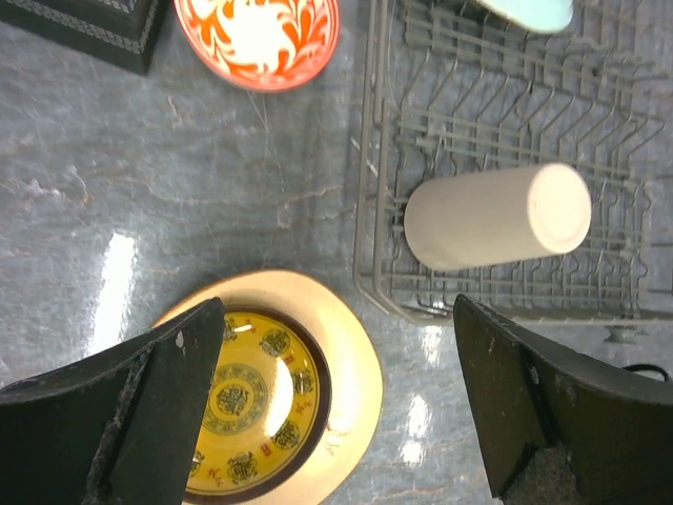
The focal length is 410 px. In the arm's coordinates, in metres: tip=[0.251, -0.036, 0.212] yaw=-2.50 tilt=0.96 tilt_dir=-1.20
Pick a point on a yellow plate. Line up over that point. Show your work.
Yellow plate: at (286, 305)
Going straight down, the gripper lands at: (255, 285)
Offset right in the picture ≈ 0.026 m
Offset up in the picture ≈ -0.017 m
Picture right, in the arm's axes = (cos(yaw), sin(yaw)) = (cos(-2.50), sin(-2.50)) = (-0.801, -0.598)
Picture up, in the arm's axes = (-sin(yaw), cos(yaw)) = (0.598, -0.801)
Move = offset right * picture right + offset up * picture up = 0.026 * (-0.801, -0.598) + (-0.017) * (0.598, -0.801) = (-0.031, -0.002) m
Goal = tip + move = (0.251, -0.036) + (-0.031, -0.002) = (0.220, -0.038) m
Length of the move = sqrt((-0.031)^2 + (-0.002)^2) = 0.031 m
Lined up before the move (within 0.02 m)? 0.031 >= 0.02, so no
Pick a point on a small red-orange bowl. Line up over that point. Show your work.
Small red-orange bowl: at (263, 44)
Going straight down, the gripper lands at: (255, 285)
Offset right in the picture ≈ 0.005 m
Offset up in the picture ≈ 0.191 m
Picture right, in the arm's axes = (cos(yaw), sin(yaw)) = (cos(-2.50), sin(-2.50)) = (-0.801, -0.598)
Picture up, in the arm's axes = (-sin(yaw), cos(yaw)) = (0.598, -0.801)
Move = offset right * picture right + offset up * picture up = 0.005 * (-0.801, -0.598) + 0.191 * (0.598, -0.801) = (0.110, -0.156) m
Goal = tip + move = (0.251, -0.036) + (0.110, -0.156) = (0.361, -0.192) m
Length of the move = sqrt(0.110^2 + (-0.156)^2) = 0.191 m
Lined up before the move (within 0.02 m)? 0.191 >= 0.02, so no
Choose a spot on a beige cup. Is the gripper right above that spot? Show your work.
Beige cup: at (512, 215)
Going straight down, the gripper lands at: (255, 285)
Offset right in the picture ≈ 0.150 m
Offset up in the picture ≈ 0.048 m
Picture right, in the arm's axes = (cos(yaw), sin(yaw)) = (cos(-2.50), sin(-2.50)) = (-0.801, -0.598)
Picture up, in the arm's axes = (-sin(yaw), cos(yaw)) = (0.598, -0.801)
Move = offset right * picture right + offset up * picture up = 0.150 * (-0.801, -0.598) + 0.048 * (0.598, -0.801) = (-0.091, -0.128) m
Goal = tip + move = (0.251, -0.036) + (-0.091, -0.128) = (0.160, -0.164) m
Length of the move = sqrt((-0.091)^2 + (-0.128)^2) = 0.157 m
Lined up (within 0.02 m)? 0.157 >= 0.02, so no
